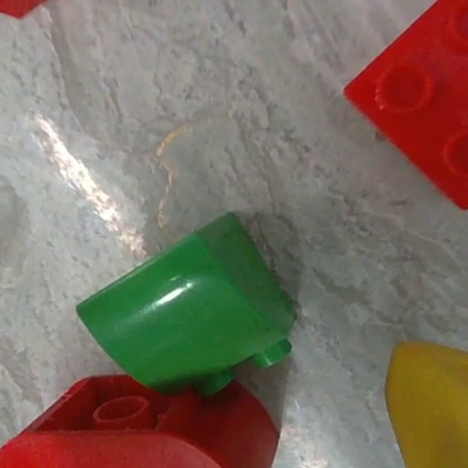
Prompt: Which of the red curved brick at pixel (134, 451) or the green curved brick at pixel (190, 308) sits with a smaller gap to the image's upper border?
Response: the green curved brick

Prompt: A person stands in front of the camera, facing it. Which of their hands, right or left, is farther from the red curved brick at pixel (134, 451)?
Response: left

